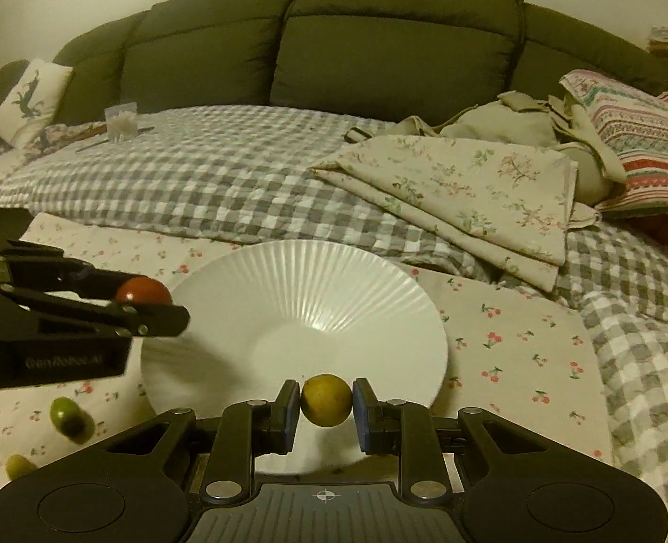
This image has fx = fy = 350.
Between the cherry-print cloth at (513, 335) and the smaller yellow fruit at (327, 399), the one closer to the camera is the smaller yellow fruit.
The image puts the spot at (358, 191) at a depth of 37.2cm.
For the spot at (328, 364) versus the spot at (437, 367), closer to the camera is the spot at (437, 367).
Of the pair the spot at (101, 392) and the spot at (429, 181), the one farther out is the spot at (429, 181).
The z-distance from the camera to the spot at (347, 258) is 30.2cm.
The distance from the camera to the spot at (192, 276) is 27.4cm.
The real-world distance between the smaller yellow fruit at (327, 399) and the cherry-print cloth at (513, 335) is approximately 20.2cm.
